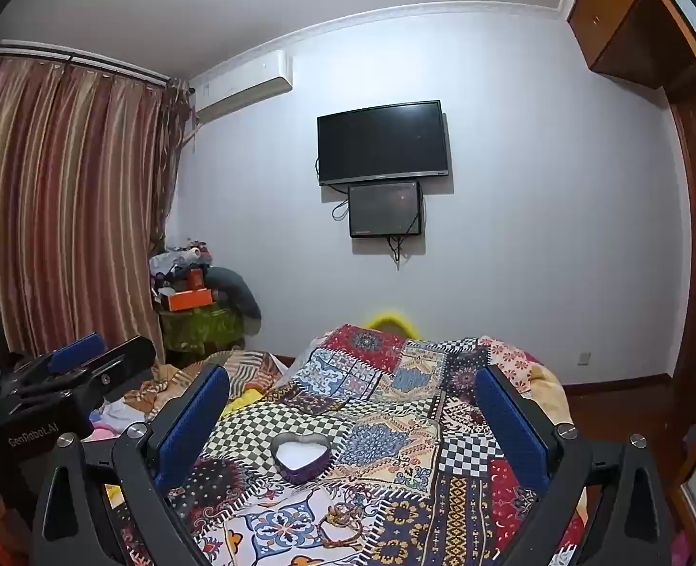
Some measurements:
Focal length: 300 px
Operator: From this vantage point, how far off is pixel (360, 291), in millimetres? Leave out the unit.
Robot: 1717
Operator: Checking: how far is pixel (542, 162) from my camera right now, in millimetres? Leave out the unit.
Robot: 1252
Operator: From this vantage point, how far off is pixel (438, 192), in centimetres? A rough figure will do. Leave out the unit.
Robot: 149
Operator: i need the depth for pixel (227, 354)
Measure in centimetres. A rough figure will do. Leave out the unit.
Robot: 133
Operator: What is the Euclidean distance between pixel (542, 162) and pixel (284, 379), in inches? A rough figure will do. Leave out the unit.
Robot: 63
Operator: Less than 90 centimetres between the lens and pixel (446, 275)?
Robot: No.
